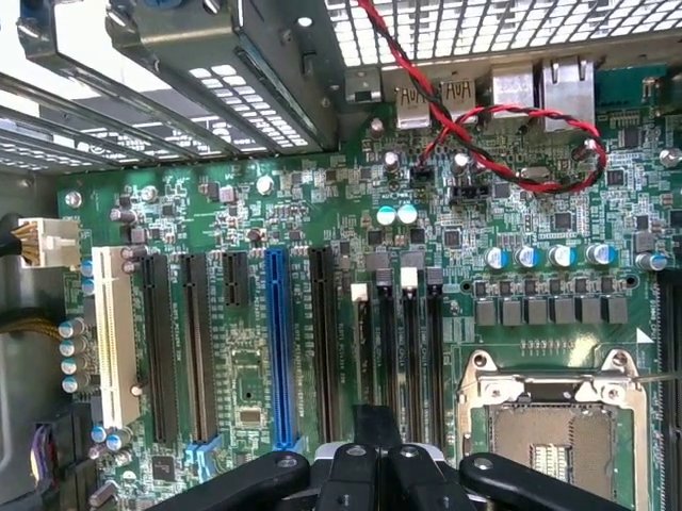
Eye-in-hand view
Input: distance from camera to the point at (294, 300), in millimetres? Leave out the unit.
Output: 196
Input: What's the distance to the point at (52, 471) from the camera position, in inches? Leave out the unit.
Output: 7.1
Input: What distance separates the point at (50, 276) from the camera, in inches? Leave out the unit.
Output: 8.2
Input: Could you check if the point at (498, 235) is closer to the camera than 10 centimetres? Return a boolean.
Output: false
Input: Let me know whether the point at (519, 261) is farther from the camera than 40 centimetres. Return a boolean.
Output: false
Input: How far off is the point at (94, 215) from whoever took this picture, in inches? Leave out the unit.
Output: 8.2
